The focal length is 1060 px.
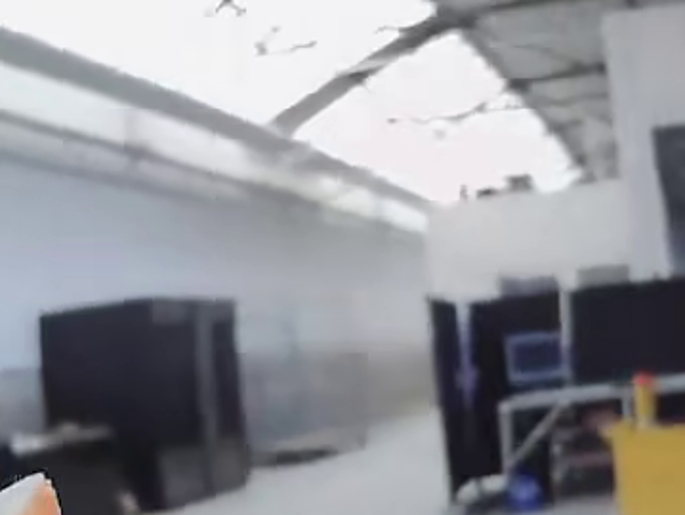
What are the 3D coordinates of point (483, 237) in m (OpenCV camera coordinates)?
(1.266, -0.183, 9.442)

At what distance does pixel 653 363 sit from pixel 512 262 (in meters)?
1.895

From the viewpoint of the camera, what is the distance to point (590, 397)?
7710mm

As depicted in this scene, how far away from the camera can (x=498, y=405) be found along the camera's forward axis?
321.38 inches

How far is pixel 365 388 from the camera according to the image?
10532mm

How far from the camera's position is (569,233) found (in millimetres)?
8998

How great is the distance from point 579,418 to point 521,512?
835mm

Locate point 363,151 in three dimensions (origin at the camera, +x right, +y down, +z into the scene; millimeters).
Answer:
(208, -1096, 10840)

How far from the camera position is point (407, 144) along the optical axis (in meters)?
11.009

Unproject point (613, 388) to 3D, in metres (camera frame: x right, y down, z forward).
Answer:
(2.030, 0.974, 7.691)

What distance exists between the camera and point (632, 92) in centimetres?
866.0

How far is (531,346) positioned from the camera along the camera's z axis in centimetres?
822.8

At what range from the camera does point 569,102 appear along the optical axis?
10.830m

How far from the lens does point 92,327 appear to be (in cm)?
781.3
